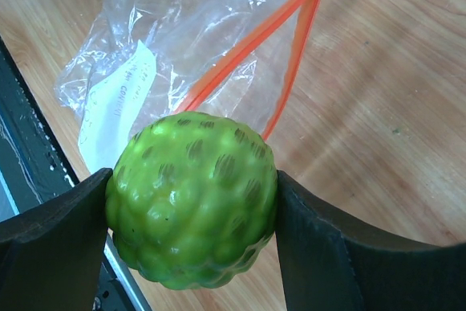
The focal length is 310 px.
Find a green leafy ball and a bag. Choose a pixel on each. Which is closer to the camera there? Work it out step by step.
Green leafy ball: at (192, 187), depth ~ 10.4 cm
Bag: at (192, 34), depth ~ 29.3 cm
Compare the depths: 10.4 < 29.3
Closer: green leafy ball
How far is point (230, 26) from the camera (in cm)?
28.0
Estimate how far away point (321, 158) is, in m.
0.24
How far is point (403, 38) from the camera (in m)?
0.21
